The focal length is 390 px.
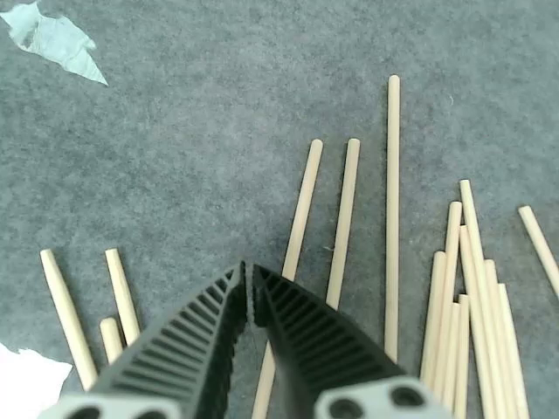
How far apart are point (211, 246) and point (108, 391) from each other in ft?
0.312

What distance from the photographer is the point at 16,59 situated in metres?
0.163

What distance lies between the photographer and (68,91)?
16.6 cm

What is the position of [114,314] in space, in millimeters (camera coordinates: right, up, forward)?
(-65, -42, 158)

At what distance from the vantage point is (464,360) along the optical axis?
18.6 centimetres

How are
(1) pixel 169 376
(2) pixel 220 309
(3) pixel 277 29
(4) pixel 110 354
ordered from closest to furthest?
(1) pixel 169 376 → (2) pixel 220 309 → (4) pixel 110 354 → (3) pixel 277 29

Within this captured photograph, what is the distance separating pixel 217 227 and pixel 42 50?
0.343ft

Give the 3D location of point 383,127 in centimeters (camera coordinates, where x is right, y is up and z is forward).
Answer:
(5.4, 4.2, 20.0)

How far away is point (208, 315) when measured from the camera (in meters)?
0.101

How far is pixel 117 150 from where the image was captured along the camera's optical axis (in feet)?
0.548

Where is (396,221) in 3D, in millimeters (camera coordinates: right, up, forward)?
(57, -5, 190)

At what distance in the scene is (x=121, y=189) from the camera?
0.542 ft

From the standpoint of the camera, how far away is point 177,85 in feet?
0.582

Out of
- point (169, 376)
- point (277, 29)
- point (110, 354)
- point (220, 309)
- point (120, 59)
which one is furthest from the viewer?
point (277, 29)

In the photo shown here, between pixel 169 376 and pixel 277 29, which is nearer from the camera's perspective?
pixel 169 376

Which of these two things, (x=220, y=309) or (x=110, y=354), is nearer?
(x=220, y=309)

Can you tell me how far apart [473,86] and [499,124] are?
0.025 metres

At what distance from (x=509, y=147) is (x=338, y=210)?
10.8 cm

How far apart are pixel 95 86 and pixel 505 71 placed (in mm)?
215

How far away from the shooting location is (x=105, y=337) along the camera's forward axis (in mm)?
152

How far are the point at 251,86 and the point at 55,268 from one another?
0.114m

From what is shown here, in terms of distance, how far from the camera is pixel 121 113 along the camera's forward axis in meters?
0.170
